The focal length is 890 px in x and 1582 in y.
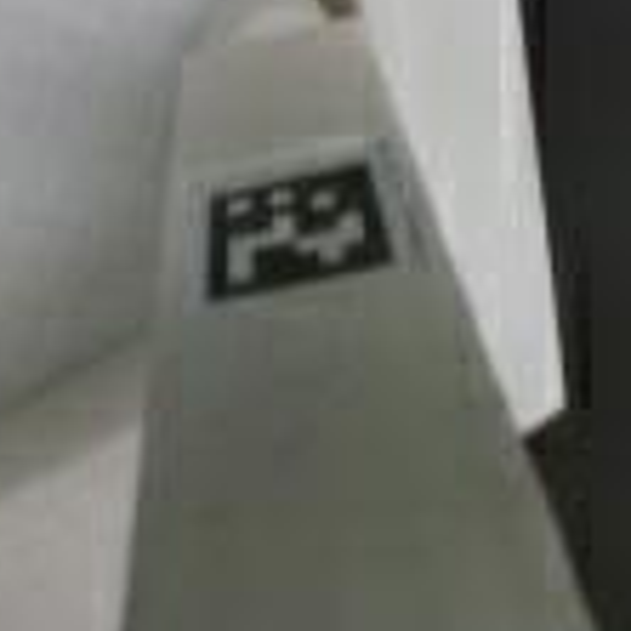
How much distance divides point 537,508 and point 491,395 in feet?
0.036

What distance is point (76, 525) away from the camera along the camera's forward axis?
0.570 ft

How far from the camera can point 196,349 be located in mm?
90

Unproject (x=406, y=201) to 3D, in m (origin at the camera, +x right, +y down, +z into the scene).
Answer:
(0.011, -0.008, 0.106)

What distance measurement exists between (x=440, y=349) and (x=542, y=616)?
0.082 feet

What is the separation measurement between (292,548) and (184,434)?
16mm

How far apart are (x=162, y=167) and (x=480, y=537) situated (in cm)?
13.1

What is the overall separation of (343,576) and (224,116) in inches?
2.91

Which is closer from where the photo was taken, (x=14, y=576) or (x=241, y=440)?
(x=241, y=440)

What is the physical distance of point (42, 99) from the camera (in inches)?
7.15

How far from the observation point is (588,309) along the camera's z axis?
211 mm

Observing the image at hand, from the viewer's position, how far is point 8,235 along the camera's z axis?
18.7cm

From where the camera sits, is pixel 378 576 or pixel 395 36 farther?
pixel 395 36

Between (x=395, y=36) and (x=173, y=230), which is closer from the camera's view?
(x=173, y=230)

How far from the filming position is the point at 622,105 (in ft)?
0.662

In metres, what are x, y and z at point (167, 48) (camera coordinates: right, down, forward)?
(-0.031, -0.031, 0.183)

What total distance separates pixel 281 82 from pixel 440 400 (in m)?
0.068

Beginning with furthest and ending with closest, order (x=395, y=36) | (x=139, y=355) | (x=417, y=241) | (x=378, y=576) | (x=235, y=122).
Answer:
(x=139, y=355) > (x=395, y=36) > (x=235, y=122) > (x=417, y=241) > (x=378, y=576)

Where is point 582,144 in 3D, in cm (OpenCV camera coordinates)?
(6.0, -2.2, 20.2)

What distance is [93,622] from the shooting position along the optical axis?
0.178 metres

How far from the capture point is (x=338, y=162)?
0.117m

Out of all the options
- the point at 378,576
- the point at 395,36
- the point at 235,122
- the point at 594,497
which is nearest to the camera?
the point at 378,576

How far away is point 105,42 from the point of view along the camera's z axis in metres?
0.181
